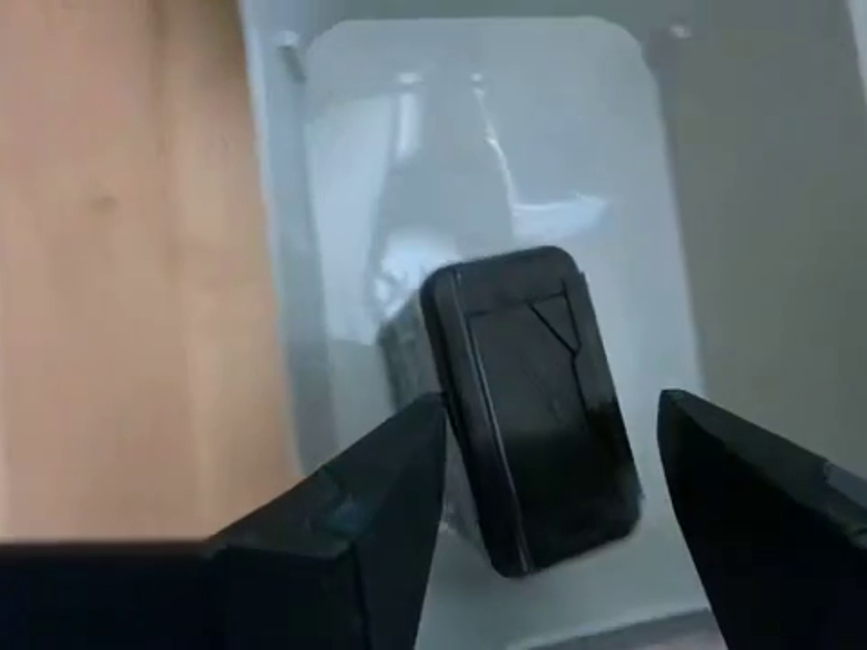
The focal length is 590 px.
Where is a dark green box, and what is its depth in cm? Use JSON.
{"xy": [528, 407], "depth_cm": 10.8}
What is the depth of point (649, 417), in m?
0.199
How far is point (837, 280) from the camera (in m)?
0.147
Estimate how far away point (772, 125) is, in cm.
16.1
